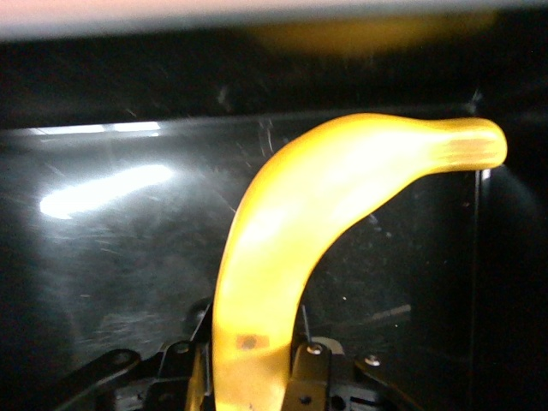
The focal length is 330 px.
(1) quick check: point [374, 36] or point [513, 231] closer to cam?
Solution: That's point [374, 36].
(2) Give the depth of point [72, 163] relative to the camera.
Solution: Close to 6.8 inches.
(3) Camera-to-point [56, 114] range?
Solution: 6.3 inches, roughly.
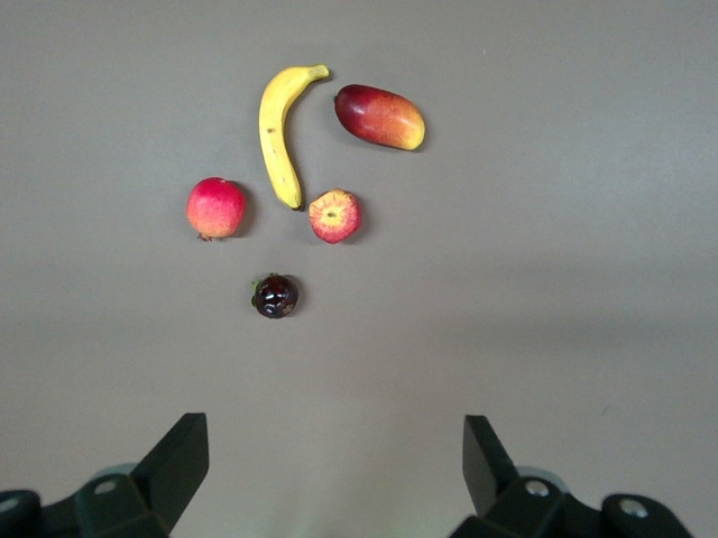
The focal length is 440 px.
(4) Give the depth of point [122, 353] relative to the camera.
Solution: Close to 26.3 inches.
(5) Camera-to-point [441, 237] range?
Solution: 23.8 inches, roughly.
